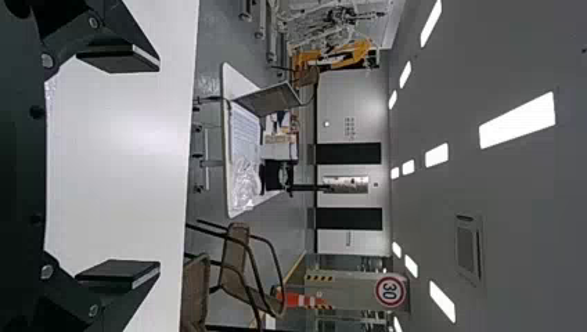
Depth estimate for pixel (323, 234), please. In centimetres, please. about 1007.1 centimetres
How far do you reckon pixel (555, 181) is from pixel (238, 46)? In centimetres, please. about 316.2 centimetres
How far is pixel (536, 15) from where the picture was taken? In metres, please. about 2.471 metres
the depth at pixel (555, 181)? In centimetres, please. about 224.1 centimetres
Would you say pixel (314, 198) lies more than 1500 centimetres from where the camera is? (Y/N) N
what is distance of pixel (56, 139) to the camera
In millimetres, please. about 358 millimetres
